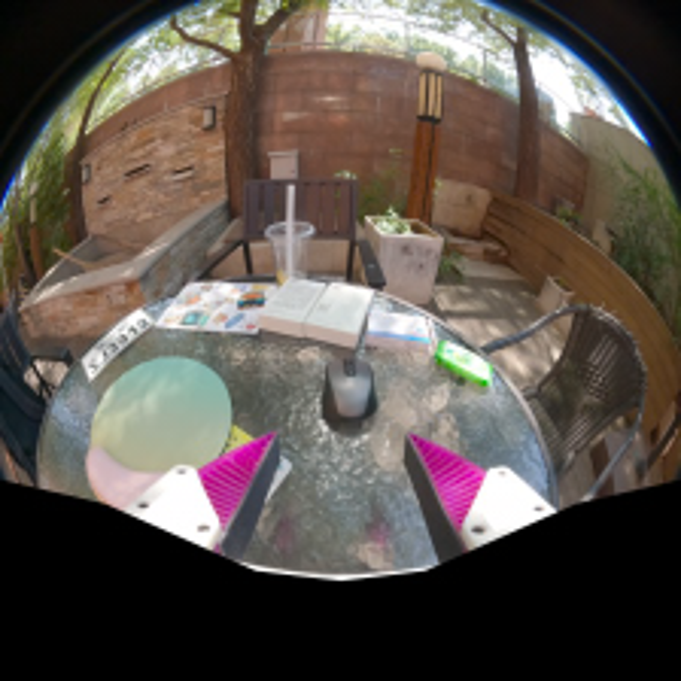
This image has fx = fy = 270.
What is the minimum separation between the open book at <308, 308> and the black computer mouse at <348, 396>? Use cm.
5 cm
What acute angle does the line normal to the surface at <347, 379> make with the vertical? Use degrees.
5 degrees
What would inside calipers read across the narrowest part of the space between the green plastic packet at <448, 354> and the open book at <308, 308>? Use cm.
10 cm
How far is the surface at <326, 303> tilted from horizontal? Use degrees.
0 degrees
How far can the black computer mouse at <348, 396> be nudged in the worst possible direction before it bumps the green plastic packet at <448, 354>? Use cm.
11 cm
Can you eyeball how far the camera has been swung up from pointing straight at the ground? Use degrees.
48 degrees
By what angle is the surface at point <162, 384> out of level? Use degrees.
2 degrees
